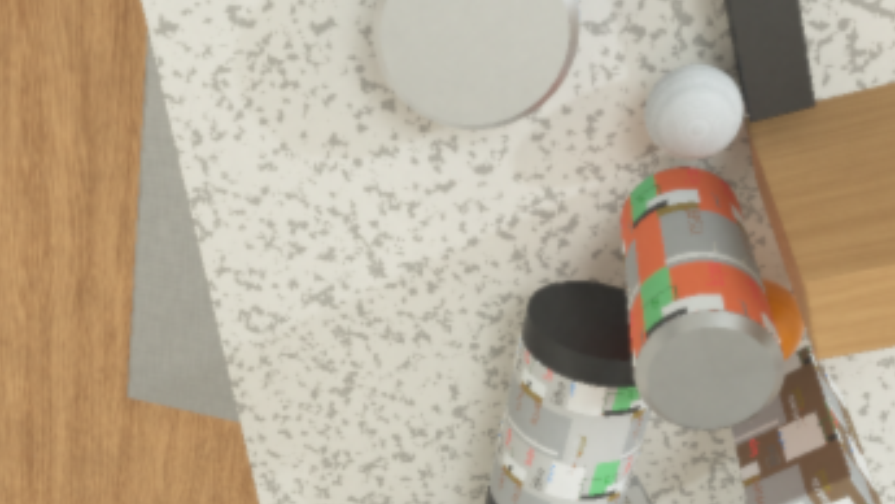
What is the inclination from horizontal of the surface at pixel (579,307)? 90°
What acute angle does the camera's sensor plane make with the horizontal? 29°
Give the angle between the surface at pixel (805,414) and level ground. 90°
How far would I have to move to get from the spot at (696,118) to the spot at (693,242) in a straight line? 5.3 centimeters
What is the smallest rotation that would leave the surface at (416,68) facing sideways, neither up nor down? 90°
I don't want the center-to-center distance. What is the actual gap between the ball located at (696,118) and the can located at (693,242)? 1.2 centimeters
